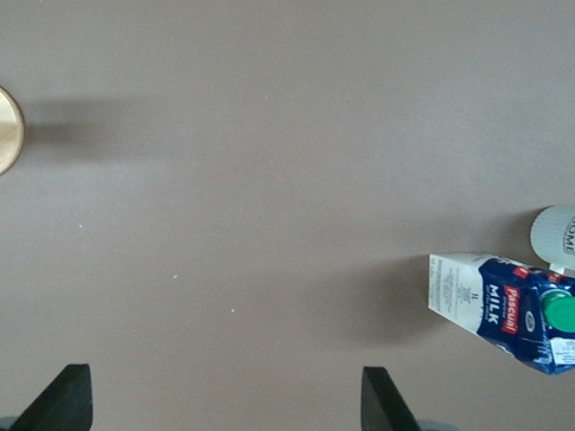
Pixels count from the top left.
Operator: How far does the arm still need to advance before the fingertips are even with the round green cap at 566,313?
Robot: 8 inches
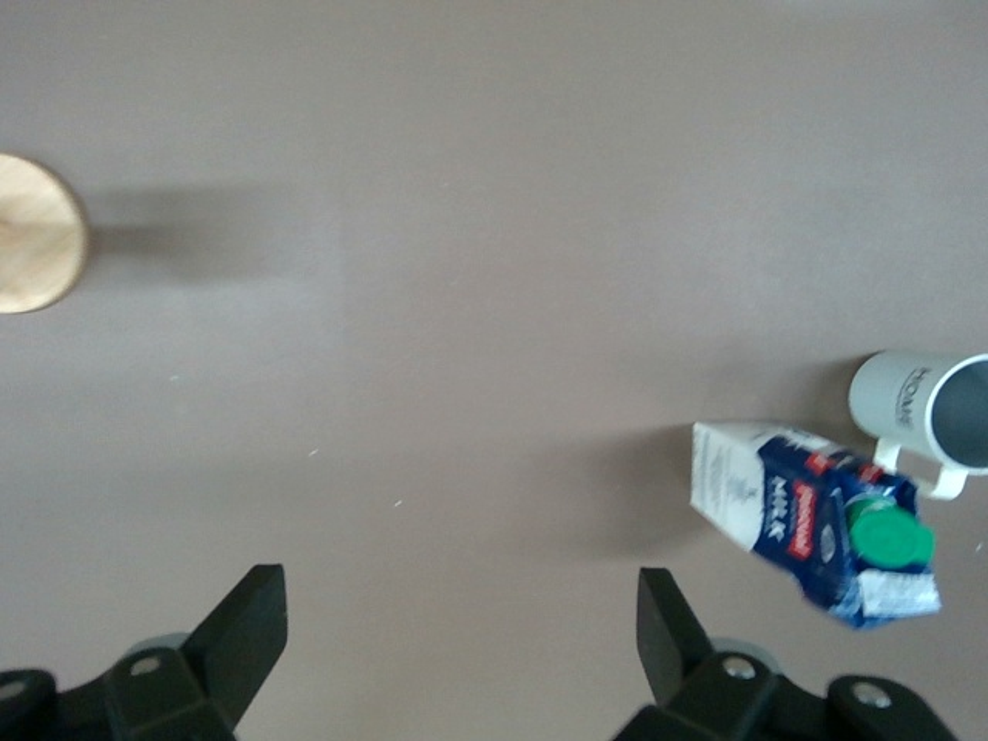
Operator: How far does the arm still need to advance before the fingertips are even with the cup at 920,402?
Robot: 10 inches
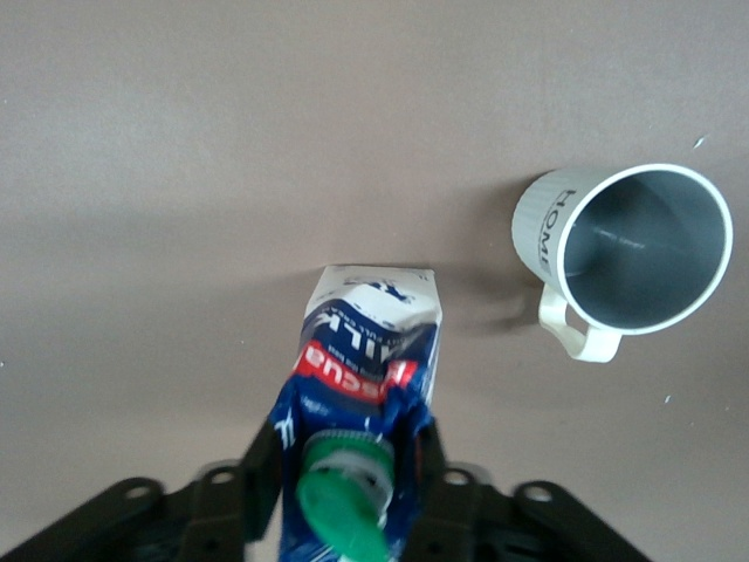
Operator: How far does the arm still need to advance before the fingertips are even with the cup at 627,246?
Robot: 5 inches
